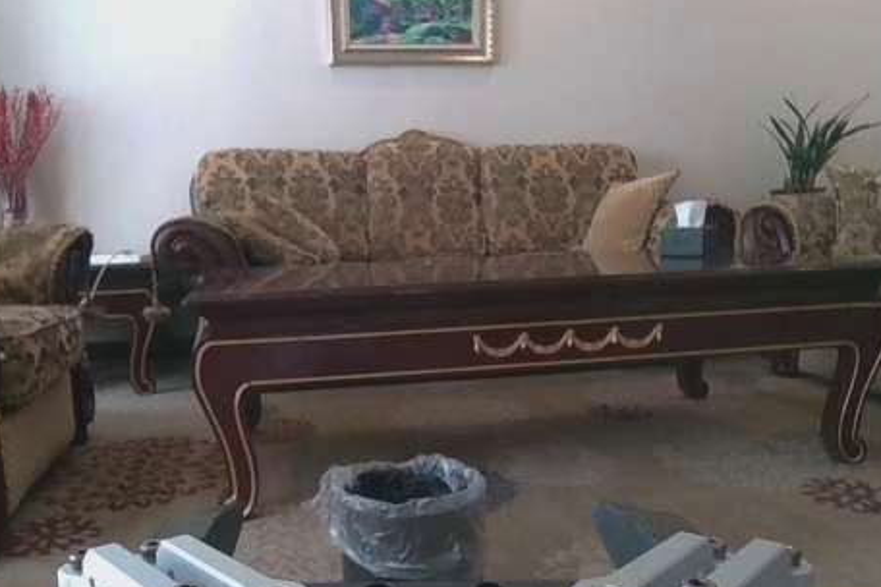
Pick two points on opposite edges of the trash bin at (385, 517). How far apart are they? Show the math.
Actual size ≈ 23.2 cm
Edges: (323, 517), (480, 517)
Apparent size = 480 − 323 = 157 px
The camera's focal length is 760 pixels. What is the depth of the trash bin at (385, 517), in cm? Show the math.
Distance from the camera = focal length × actual size / apparent size = 760 × 23.2 / 157 = 112.3 cm
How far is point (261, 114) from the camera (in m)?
3.62
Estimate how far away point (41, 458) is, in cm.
189.2
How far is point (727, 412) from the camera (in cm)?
241.5
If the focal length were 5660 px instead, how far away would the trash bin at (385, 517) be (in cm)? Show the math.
Distance from the camera = focal length × actual size / apparent size = 5660 × 23.2 / 157 = 836.4 cm
